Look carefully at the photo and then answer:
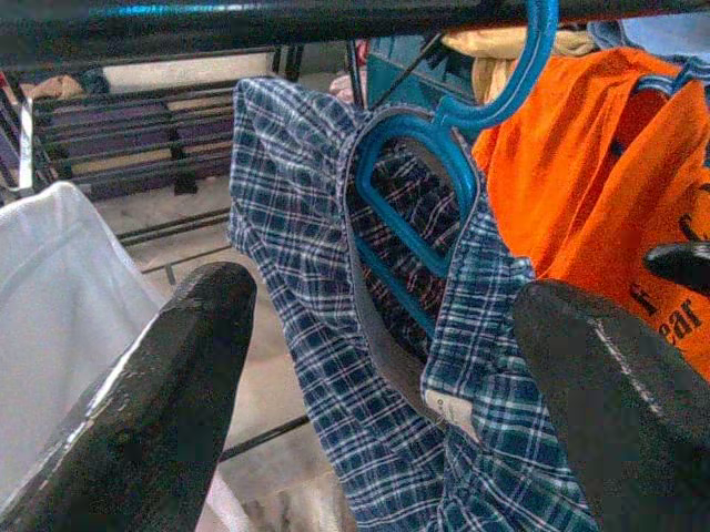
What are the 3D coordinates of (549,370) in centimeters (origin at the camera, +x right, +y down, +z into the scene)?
(3.7, 2.0, 8.7)

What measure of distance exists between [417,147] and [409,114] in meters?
0.01

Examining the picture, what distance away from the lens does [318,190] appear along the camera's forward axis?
23.0cm

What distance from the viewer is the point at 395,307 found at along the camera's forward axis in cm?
24.8

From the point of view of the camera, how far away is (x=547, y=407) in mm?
86

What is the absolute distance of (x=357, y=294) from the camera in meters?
0.23

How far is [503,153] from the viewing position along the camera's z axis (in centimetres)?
45.7

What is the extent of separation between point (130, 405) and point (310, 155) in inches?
7.10

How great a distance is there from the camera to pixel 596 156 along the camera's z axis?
1.244 ft

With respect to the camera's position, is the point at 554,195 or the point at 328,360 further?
the point at 554,195

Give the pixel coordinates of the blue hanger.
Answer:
[460,180]

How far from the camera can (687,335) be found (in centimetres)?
31.8

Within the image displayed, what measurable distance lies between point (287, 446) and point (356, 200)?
2.609ft

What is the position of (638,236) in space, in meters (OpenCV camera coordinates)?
(0.215, -0.022, 0.346)

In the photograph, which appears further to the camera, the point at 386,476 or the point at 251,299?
the point at 386,476

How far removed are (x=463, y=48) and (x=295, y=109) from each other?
0.56m

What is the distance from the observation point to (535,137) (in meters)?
0.43

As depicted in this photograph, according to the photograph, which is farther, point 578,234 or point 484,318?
point 578,234
